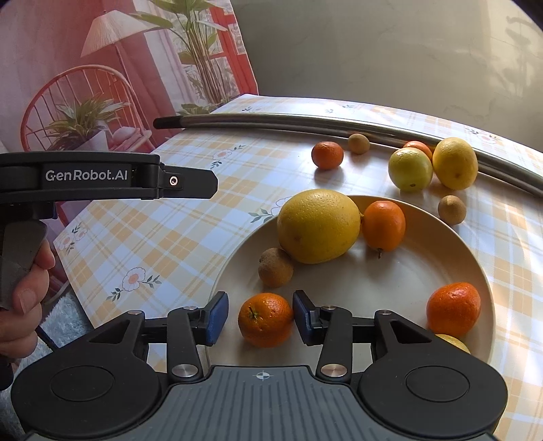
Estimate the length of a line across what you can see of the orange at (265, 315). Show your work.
Real size ≈ 3.0 cm
Edge pixels: (261, 347), (269, 292)
Size in pixels = √((269 − 261)² + (347 − 292)²) = 56 px
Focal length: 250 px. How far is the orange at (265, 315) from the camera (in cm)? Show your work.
Distance from the camera = focal length × real size / size in pixels = 250 × 3.0 / 56 = 13.4 cm
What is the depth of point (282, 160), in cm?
32.3
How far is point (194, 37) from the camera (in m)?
0.687
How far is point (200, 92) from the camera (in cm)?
82.8
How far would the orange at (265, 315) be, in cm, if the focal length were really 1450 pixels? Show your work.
Distance from the camera = focal length × real size / size in pixels = 1450 × 3.0 / 56 = 77.7 cm
